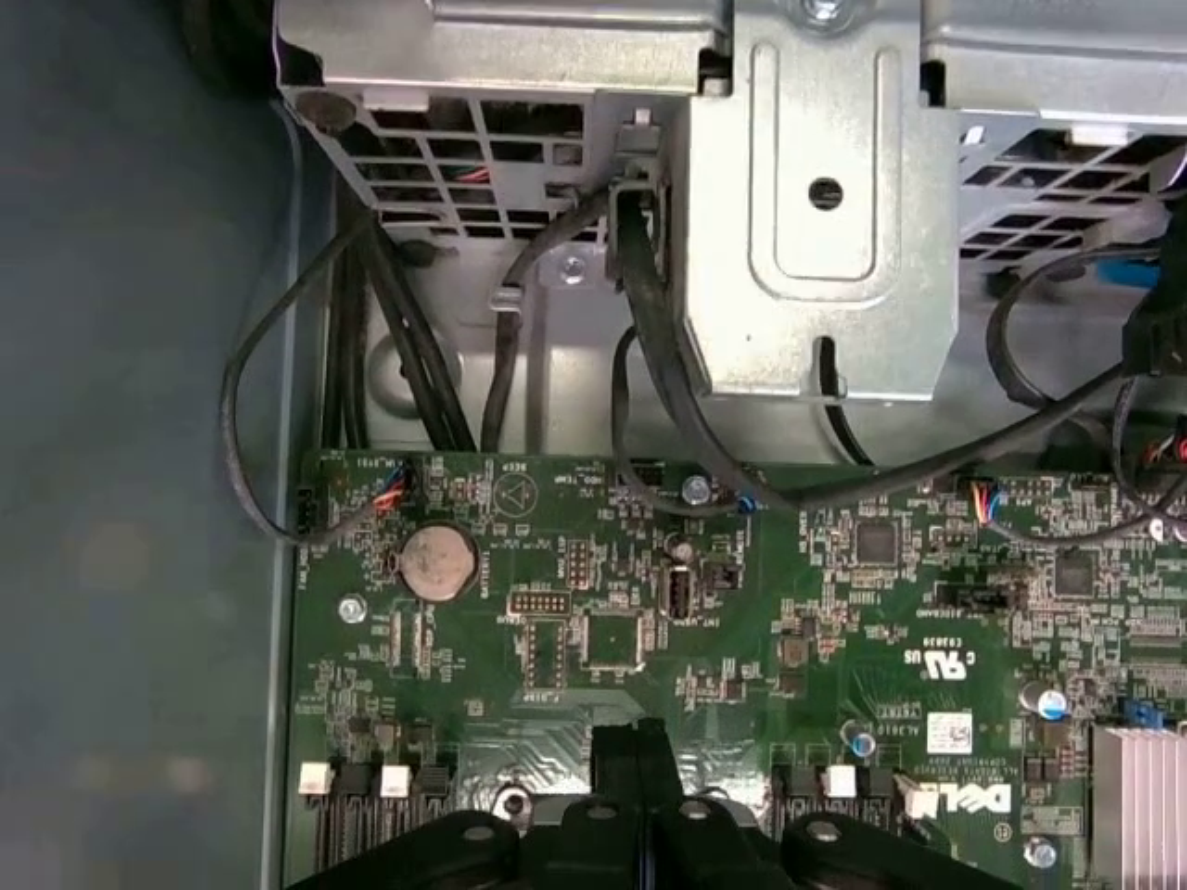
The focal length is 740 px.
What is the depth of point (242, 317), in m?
0.17
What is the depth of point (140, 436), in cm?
13.1
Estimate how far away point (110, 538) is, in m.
0.12
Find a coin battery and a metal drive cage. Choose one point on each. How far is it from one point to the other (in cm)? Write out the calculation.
Coin battery: pixel (440, 553), depth ≈ 19.9 cm
Metal drive cage: pixel (816, 206), depth ≈ 12.8 cm
Gap across the image ≈ 10.6 cm
Depth gap = 19.9 - 12.8 = 7.1 cm
Straight-line distance = √(gap across the image² + depth gap²) = √(10.6² + 7.1²) = 12.8 cm
